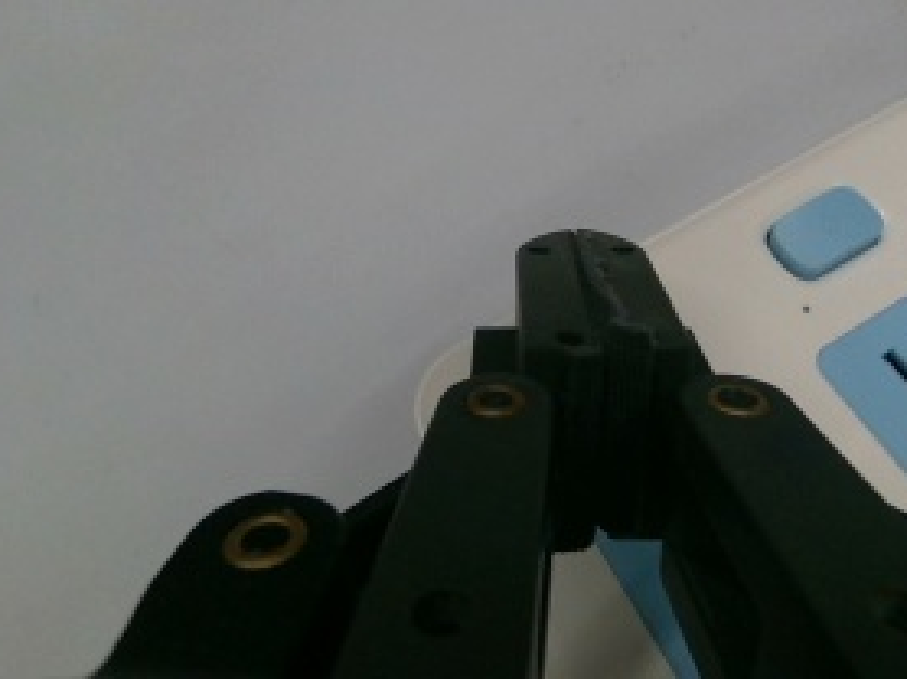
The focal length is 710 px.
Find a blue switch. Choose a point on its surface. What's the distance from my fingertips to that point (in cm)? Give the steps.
Where the fingertips would meet: pixel (589, 300), depth: about 11.2 cm
Blue switch: pixel (830, 230), depth: about 11.6 cm
Ahead = object depth - fingertip depth = 11.6 - 11.2 = 0.4 cm
Right of the fingertips: about 4.0 cm
Down from the fingertips: about -1.1 cm
Total distance = sqrt(ahead^2 + right^2 + down^2) = sqrt(0.4^2 + 4.0^2 + (-1.1)^2) = 4.2 cm
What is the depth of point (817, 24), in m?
0.181
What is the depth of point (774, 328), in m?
0.111
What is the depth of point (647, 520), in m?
0.081
